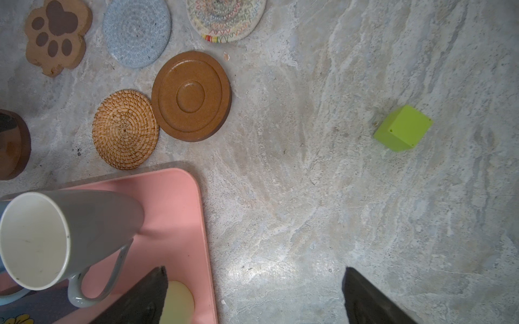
| EE vertical move in image to aim at the green cube | Up |
| the blue-grey knit round coaster at 137,20 horizontal offset from tool tip | 16.6 centimeters to the left |
| horizontal and vertical gripper correction for the paw-print coaster at 58,24 | 30.4 centimeters to the left and 15.3 centimeters up |
